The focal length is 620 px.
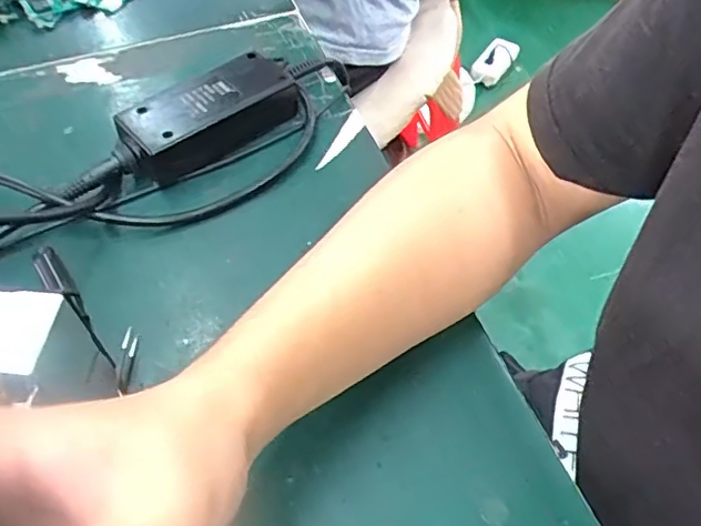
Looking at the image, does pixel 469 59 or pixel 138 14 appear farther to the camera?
pixel 469 59

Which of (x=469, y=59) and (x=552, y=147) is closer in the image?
(x=552, y=147)

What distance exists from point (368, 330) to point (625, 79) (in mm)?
160

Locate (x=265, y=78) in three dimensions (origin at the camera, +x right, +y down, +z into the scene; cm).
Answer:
(-5.9, -12.8, 43.1)

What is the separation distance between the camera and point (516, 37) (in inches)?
66.43

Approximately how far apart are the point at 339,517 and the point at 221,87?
0.934 feet

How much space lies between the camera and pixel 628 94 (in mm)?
274

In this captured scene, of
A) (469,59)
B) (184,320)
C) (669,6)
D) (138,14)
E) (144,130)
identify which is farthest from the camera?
(469,59)

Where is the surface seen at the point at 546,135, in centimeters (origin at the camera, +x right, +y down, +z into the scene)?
(9.8, -6.4, 31.2)

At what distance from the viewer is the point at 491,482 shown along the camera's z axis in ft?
0.993

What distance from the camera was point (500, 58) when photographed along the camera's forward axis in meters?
1.642

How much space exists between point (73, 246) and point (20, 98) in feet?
0.538

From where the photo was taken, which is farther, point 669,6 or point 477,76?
point 477,76

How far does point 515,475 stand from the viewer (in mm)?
304

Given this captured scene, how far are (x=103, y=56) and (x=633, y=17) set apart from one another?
0.399 metres

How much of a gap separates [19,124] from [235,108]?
0.553 ft

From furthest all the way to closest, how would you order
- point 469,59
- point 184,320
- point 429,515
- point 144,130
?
1. point 469,59
2. point 144,130
3. point 184,320
4. point 429,515

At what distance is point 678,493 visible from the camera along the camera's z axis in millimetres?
291

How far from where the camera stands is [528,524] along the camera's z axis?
0.288 meters

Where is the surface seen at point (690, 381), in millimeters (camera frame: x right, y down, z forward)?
(154, 54, 281)

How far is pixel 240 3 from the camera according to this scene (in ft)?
1.947

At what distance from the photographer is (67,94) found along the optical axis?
0.471 metres

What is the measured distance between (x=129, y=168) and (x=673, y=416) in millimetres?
342
